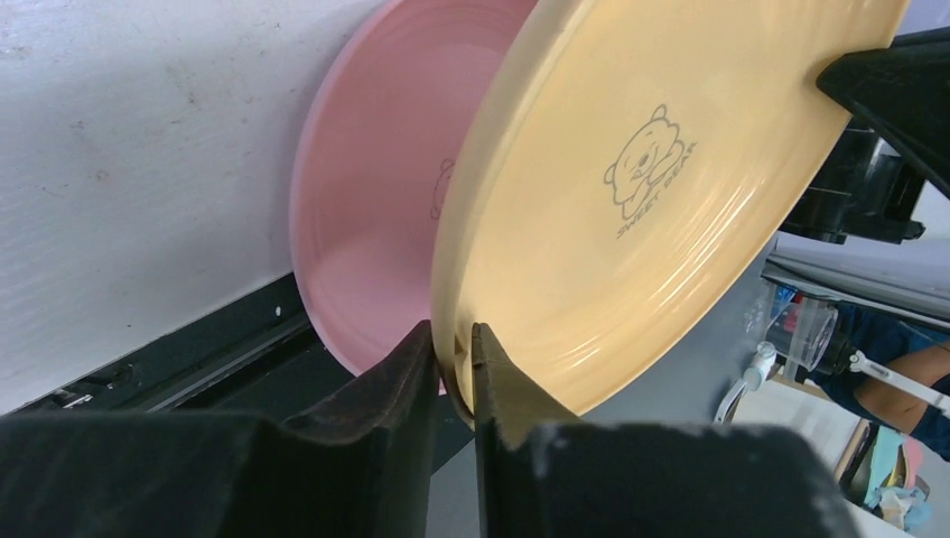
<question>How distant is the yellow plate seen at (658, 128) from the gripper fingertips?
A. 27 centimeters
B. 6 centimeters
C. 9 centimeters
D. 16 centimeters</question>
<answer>C. 9 centimeters</answer>
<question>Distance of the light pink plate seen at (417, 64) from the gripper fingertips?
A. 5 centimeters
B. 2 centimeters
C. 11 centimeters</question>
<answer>C. 11 centimeters</answer>
